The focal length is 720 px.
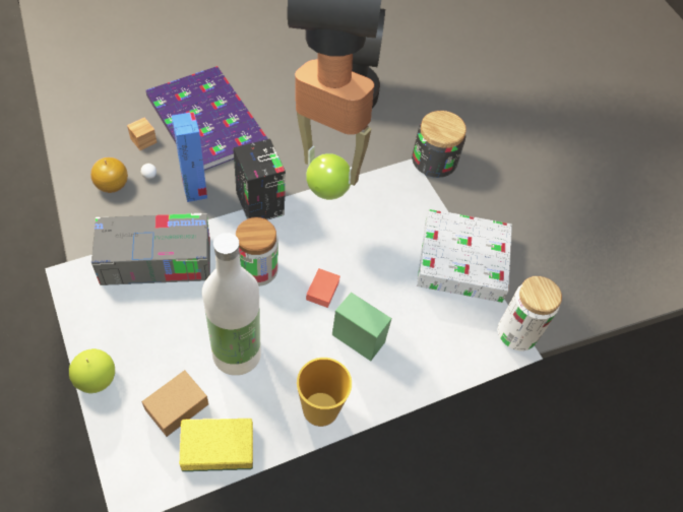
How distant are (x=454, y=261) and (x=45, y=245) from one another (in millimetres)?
1206

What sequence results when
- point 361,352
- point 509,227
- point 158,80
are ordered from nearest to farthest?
point 361,352 < point 509,227 < point 158,80

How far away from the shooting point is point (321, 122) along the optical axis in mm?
1029

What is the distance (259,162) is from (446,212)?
334mm

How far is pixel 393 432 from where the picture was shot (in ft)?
5.562

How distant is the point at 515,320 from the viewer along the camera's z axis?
1.098m

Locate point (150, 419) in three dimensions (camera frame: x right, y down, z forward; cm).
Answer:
(-27.9, 23.9, 104.8)

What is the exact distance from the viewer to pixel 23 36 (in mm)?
2342

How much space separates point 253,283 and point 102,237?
32.6 centimetres

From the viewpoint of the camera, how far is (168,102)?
1.381 metres

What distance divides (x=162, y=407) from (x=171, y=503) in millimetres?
131

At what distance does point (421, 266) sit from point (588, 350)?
0.864m

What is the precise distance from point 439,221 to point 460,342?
0.214 m

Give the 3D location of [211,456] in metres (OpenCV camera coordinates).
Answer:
(-0.179, 0.278, 0.994)

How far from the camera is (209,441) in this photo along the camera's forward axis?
3.298ft

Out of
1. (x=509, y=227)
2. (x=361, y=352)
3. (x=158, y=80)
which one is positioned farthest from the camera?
(x=158, y=80)

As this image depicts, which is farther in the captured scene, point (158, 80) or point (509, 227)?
point (158, 80)

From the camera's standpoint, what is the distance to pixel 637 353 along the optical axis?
1865 millimetres

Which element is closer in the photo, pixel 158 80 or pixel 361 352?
pixel 361 352

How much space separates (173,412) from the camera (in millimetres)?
1020

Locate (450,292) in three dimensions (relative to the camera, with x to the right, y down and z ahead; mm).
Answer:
(181, 60, 1206)

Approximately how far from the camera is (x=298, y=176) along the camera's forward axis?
1.324m
